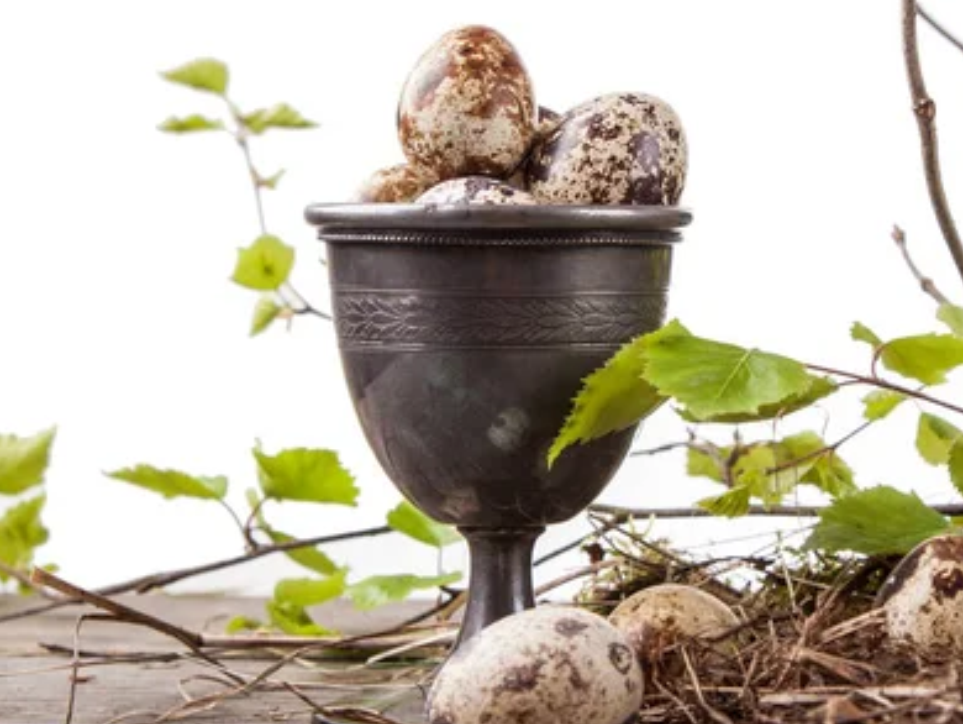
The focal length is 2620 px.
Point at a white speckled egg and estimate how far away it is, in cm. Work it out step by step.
Location: (534, 685)
Opposite edges: (425, 712), (638, 663)
Size in the image = sqrt((638 - 425)^2 + (712 - 663)^2) = 219 px
True size: about 3.2 cm
Distance = focal length * true size / size in the image = 2620 * 3.2 / 219 = 38.3 cm
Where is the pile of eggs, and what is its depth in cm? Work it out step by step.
Location: (522, 137)
Opposite edges: (398, 119), (685, 159)
Size in the image = sqrt((685 - 398)^2 + (159 - 119)^2) = 290 px
True size: about 4.8 cm
Distance = focal length * true size / size in the image = 2620 * 4.8 / 290 = 43.4 cm
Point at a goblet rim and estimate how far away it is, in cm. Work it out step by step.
Location: (495, 218)
Opposite edges: (307, 213), (687, 218)
Size in the image = sqrt((687 - 307)^2 + (218 - 213)^2) = 380 px
True size: about 6.0 cm
Distance = focal length * true size / size in the image = 2620 * 6.0 / 380 = 41.4 cm
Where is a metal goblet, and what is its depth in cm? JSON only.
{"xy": [490, 364], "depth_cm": 42.2}
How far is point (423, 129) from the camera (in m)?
0.43
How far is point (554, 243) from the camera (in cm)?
41.8
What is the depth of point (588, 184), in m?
0.43
